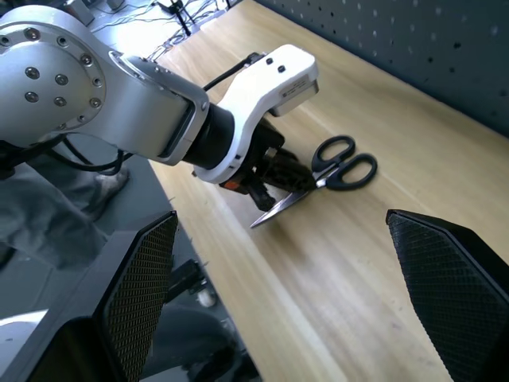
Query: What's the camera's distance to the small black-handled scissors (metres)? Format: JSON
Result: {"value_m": 0.309}
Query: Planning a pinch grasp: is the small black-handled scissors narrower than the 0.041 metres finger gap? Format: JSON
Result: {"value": false}
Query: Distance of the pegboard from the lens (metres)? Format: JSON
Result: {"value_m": 0.268}
